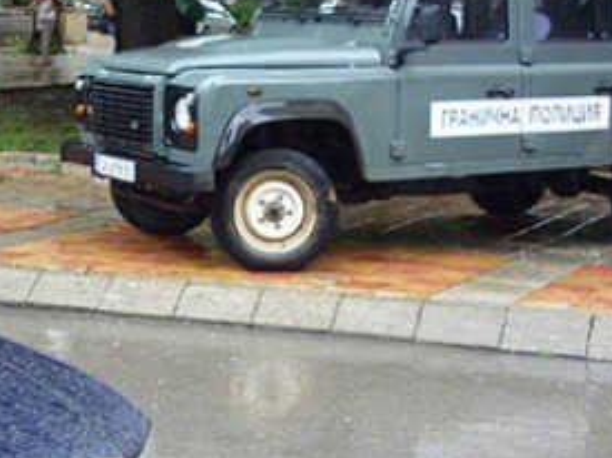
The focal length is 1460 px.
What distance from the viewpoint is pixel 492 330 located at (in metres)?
8.37

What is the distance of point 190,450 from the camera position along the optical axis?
20.1ft

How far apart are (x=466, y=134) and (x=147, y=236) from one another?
2.43 metres

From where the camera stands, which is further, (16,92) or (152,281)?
(16,92)

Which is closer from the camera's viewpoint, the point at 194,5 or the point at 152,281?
the point at 152,281

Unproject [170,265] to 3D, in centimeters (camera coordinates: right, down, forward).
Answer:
(-90, 24, 965)

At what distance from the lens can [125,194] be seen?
33.8 ft

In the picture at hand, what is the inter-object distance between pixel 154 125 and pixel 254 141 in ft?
2.22

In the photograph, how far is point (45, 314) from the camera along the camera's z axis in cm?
865

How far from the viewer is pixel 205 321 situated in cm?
858

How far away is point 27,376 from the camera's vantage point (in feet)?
11.7

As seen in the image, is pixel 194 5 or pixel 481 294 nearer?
pixel 481 294

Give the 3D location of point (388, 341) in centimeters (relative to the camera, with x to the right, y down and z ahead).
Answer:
(46, 64, 838)

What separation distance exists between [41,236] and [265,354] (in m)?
3.10

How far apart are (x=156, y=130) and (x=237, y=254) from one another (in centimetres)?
96

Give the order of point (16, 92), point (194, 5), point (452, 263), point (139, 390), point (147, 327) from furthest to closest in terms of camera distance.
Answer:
point (194, 5) → point (16, 92) → point (452, 263) → point (147, 327) → point (139, 390)

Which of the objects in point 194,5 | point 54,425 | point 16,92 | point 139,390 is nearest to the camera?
point 54,425

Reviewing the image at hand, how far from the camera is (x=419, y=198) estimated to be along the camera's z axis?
13.0m

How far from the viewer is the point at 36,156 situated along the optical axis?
46.6ft

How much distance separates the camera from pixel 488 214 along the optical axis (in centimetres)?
1227

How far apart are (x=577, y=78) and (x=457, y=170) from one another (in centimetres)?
115

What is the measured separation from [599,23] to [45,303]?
4.48 m

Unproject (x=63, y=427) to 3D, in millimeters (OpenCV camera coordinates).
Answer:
(-546, 450, 3254)
